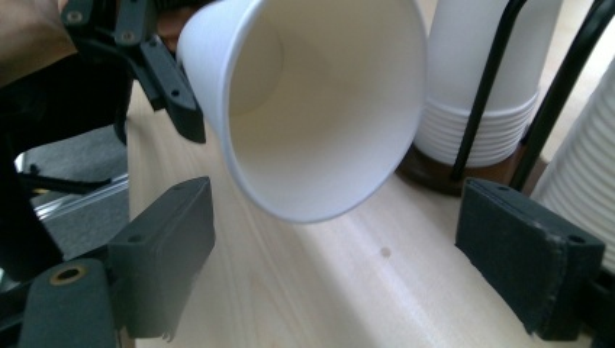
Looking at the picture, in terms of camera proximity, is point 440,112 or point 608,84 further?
point 440,112

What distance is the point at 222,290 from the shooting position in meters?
0.188

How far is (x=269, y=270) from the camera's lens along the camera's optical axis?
0.634 feet

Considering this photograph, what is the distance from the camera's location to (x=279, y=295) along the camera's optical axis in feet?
0.594

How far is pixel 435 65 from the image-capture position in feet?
0.620

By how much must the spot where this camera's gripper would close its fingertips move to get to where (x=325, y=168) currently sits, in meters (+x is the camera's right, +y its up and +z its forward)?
(-0.002, 0.008, 0.009)

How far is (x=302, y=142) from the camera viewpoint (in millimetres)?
134

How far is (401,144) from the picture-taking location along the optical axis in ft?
0.364

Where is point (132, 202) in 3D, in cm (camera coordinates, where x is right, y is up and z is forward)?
(-13.9, -2.3, 25.0)

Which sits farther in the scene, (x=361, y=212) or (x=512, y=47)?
(x=361, y=212)

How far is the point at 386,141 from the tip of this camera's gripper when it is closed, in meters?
0.027

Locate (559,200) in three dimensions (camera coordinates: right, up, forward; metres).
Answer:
(0.122, -0.013, 0.151)

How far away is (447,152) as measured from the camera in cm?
21.1

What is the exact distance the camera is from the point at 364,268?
18.5 centimetres

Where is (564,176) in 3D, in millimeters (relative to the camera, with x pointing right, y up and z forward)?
(121, -1, 146)

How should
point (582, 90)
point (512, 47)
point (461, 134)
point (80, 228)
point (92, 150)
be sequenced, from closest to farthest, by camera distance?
point (512, 47), point (461, 134), point (582, 90), point (80, 228), point (92, 150)

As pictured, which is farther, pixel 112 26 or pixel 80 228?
pixel 80 228

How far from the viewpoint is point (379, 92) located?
118mm

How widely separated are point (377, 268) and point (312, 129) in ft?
0.318

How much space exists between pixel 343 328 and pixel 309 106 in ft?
0.376

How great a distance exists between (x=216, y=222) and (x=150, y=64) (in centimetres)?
13.1

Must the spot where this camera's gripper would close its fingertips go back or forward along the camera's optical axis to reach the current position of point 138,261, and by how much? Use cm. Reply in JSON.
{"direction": "back", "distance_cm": 5.9}

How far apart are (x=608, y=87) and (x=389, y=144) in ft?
0.293

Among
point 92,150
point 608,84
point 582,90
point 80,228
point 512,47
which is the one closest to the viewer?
point 608,84

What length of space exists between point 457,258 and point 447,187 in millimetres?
48

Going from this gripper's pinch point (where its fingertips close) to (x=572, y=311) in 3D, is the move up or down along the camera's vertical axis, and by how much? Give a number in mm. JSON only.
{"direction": "down", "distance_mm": 21}

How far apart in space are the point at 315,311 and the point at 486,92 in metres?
0.147
